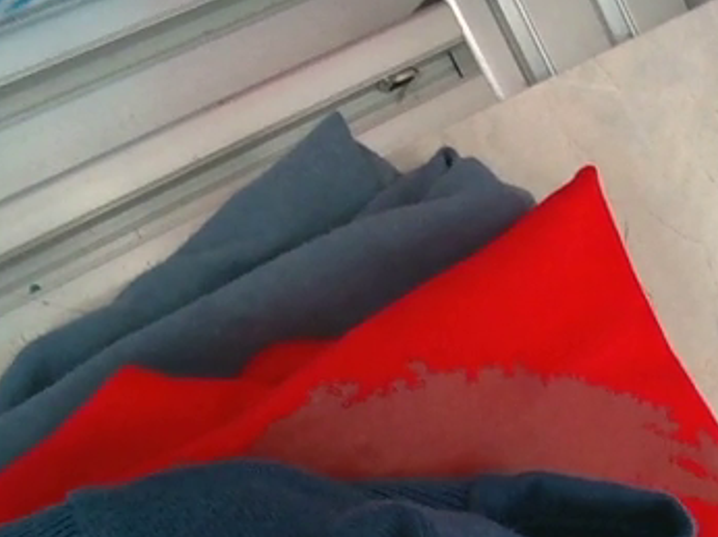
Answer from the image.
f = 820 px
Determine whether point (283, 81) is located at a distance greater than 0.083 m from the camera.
Yes.
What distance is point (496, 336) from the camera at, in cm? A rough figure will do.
About 13 cm.
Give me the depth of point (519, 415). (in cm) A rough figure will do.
About 13 cm.
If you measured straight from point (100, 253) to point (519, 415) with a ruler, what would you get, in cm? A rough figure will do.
About 10 cm.
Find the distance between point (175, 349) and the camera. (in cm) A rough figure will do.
About 13 cm.
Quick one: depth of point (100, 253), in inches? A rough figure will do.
About 7 in.
